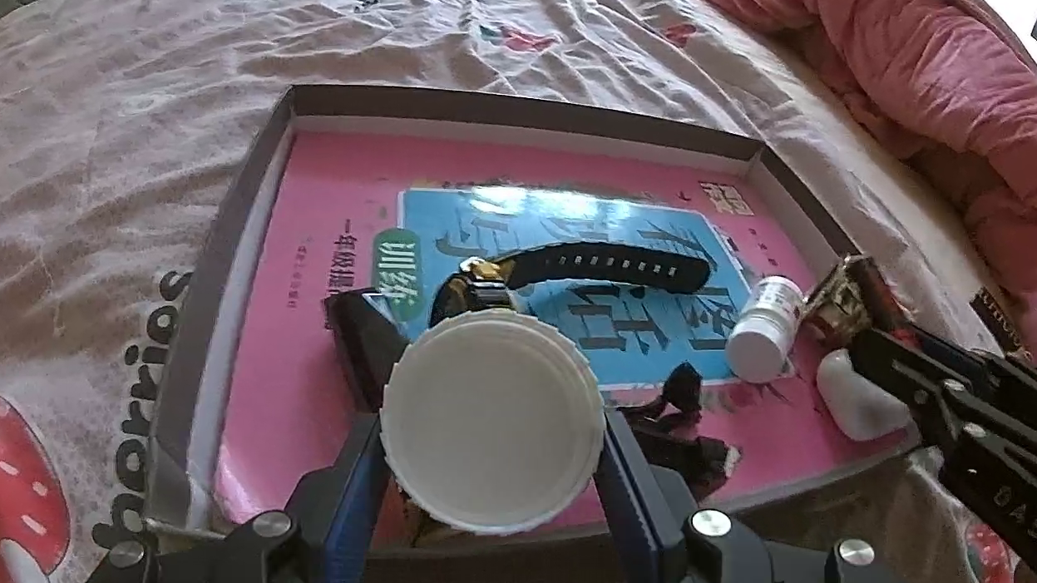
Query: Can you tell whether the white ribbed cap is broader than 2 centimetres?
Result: Yes
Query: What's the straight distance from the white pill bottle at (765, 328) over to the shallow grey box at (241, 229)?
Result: 20.7 centimetres
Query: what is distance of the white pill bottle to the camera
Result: 17.9 centimetres
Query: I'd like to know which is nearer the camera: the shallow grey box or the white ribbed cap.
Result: The white ribbed cap
